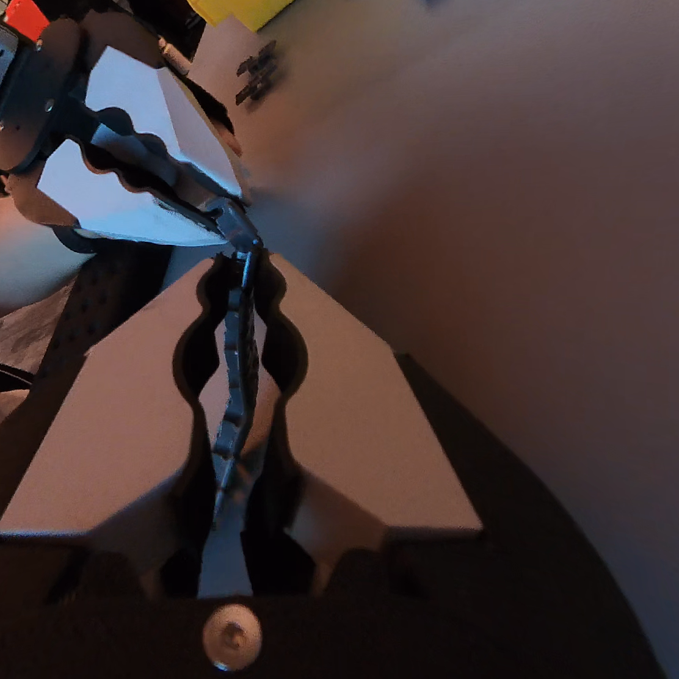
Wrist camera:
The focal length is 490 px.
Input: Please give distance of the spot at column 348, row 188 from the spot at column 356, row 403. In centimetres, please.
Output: 15.1 cm
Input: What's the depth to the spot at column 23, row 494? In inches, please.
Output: 2.5 in
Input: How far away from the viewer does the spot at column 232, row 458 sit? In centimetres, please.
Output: 15.7 cm
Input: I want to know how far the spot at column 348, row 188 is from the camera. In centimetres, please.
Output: 21.5 cm
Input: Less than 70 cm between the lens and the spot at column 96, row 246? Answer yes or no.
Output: yes
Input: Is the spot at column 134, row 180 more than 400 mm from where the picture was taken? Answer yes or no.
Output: no
